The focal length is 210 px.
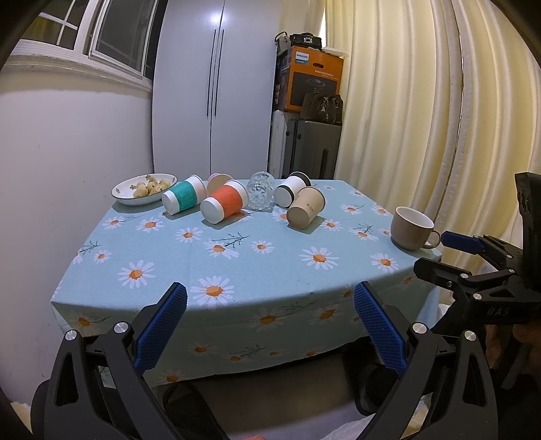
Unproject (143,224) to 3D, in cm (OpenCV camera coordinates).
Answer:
(-27.8, -0.4, 39.4)

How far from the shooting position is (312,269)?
32.6 cm

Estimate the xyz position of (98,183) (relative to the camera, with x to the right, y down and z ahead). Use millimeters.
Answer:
(-799, -199, 706)

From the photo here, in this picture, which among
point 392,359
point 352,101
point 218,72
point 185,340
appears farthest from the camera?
point 218,72

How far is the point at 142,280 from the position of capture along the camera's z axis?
26.3cm

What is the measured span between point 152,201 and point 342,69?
5.303 ft

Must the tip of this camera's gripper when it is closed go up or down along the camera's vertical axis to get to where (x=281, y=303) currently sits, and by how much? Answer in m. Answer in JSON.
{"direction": "down", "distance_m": 0.070}

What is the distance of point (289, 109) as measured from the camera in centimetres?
135.9

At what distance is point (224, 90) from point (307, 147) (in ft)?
2.74

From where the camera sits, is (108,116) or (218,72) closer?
(108,116)

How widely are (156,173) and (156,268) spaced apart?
62.44 inches

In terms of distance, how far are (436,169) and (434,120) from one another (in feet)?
0.76

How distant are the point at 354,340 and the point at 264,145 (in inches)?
64.52

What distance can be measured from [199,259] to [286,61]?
161.3 cm

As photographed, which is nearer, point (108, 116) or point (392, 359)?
point (392, 359)

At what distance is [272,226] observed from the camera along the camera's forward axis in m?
0.44

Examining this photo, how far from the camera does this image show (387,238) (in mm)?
431

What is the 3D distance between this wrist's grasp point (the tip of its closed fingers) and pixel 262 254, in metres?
0.22

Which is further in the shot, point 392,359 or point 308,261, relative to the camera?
point 308,261

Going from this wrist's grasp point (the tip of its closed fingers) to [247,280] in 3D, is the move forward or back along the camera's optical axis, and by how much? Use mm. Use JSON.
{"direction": "forward", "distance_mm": 164}

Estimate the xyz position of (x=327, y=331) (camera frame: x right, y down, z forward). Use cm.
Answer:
(10.7, 20.3, 35.7)

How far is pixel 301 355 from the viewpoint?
1.280 feet

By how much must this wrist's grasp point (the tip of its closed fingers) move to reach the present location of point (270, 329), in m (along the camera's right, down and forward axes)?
(-0.001, 0.125, 0.168)

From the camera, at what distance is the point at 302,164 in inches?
53.53

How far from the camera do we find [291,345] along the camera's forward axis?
34.9cm

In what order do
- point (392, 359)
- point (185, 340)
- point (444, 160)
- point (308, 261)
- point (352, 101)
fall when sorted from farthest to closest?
point (352, 101) → point (444, 160) → point (308, 261) → point (185, 340) → point (392, 359)

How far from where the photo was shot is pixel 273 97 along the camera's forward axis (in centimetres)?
151.8
